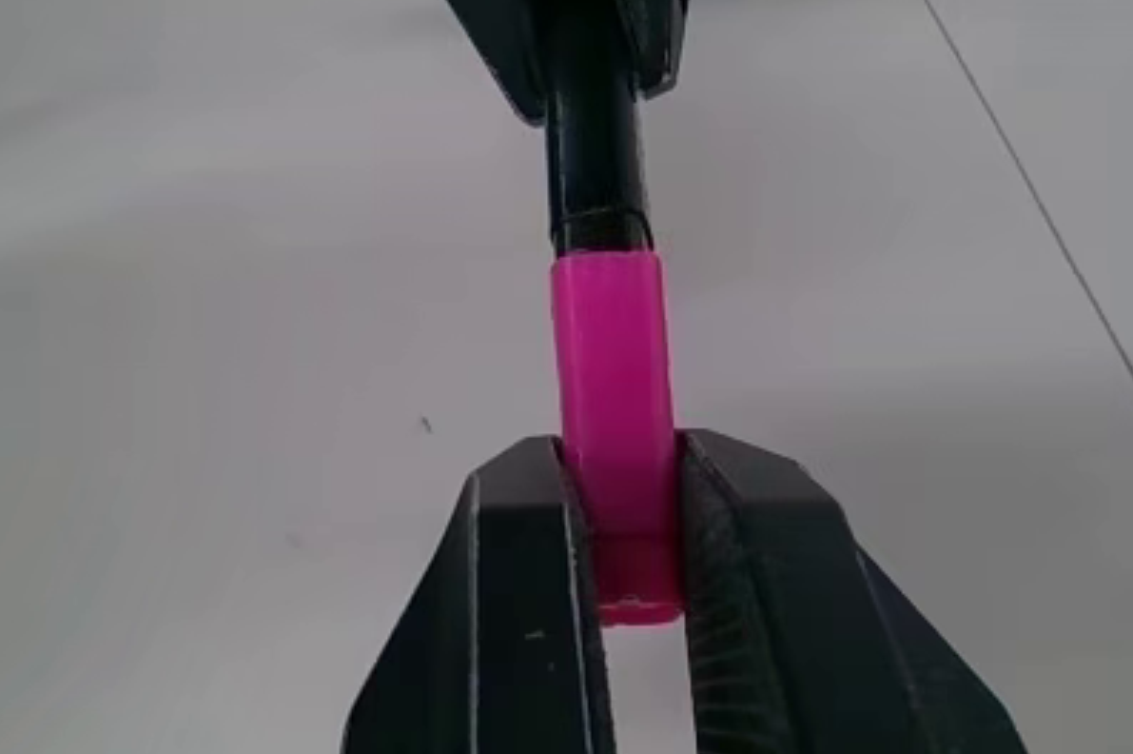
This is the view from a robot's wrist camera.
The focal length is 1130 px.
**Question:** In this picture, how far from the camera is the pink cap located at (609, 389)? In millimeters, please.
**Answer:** 96

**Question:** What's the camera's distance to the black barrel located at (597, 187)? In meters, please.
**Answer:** 0.106

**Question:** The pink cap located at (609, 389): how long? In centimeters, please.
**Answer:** 3.2

